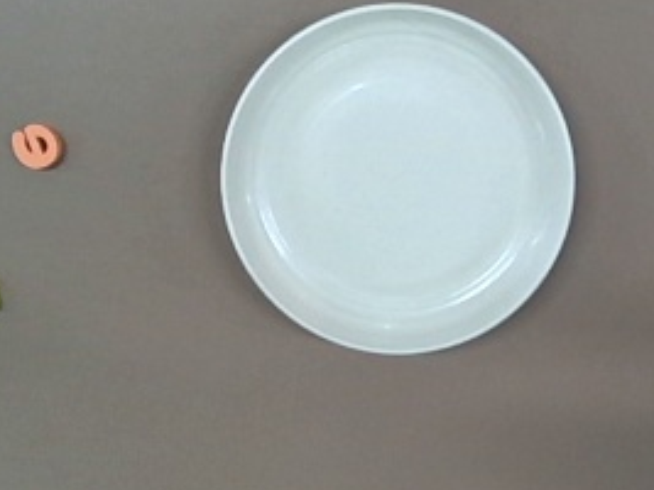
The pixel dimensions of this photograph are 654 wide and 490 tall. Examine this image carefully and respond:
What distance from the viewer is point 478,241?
1.810 ft

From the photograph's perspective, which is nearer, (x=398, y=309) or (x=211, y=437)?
(x=398, y=309)

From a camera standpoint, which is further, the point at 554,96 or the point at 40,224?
the point at 40,224

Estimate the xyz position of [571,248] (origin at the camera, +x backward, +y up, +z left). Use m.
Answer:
(-0.552, -0.002, -0.146)

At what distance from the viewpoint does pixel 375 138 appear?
547mm

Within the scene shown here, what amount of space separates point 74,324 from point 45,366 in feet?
0.110

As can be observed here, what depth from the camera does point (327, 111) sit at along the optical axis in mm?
547

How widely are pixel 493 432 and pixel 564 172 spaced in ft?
0.555

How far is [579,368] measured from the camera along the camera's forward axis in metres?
0.565

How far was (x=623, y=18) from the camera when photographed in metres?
0.524

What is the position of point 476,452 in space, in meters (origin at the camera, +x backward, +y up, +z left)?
(-0.582, -0.129, -0.093)

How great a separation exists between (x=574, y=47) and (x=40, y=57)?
30.6cm

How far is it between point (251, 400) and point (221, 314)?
2.24 inches

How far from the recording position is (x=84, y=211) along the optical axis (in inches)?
22.80

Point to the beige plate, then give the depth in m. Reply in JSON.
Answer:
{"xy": [395, 177], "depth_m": 0.551}

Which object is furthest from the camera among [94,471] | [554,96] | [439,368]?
[94,471]

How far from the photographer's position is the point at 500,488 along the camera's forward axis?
585 mm

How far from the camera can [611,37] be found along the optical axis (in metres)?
0.527
